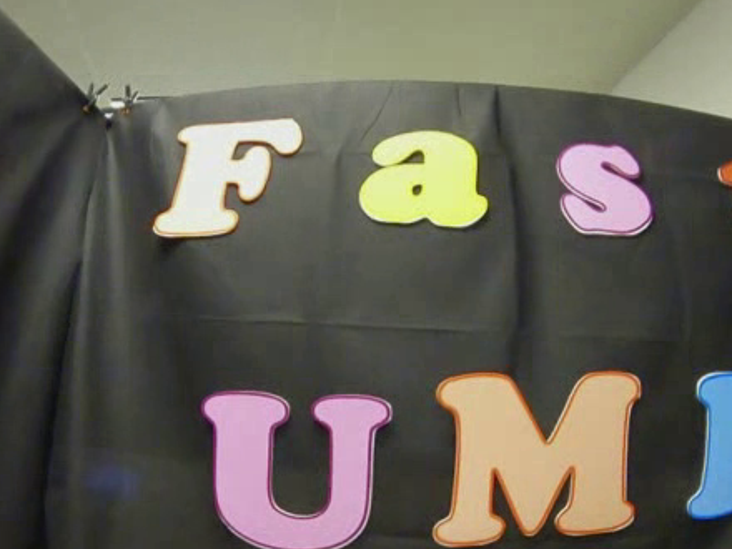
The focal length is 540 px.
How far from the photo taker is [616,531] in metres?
0.69

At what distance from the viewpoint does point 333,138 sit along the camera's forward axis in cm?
105.7

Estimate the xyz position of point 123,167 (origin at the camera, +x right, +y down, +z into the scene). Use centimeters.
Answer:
(-51.2, -28.3, 105.2)

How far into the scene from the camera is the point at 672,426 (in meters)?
0.75

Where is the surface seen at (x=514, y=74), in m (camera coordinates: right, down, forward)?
(0.743, -1.150, 2.410)

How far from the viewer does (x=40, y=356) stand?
78.0 centimetres

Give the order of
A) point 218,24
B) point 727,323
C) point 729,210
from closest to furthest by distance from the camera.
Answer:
point 727,323, point 729,210, point 218,24

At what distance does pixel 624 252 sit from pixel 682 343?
21.3 centimetres

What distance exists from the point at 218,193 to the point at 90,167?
0.32 m

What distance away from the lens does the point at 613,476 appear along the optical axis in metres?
0.72

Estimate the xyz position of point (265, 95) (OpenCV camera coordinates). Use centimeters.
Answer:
(-21.7, -47.3, 114.6)

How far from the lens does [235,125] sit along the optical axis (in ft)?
3.59

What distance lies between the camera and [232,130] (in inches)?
42.82

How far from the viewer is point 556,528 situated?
0.70 meters

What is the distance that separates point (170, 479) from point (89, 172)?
748 mm

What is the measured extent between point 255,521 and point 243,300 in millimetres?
417

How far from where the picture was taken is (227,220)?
3.175 feet

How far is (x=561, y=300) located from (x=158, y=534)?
0.81 metres

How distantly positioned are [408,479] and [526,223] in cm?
54.2

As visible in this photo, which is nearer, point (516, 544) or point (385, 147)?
point (516, 544)

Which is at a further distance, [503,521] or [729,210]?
[729,210]

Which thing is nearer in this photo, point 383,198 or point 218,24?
point 383,198

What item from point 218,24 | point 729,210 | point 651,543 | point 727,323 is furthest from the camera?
point 218,24
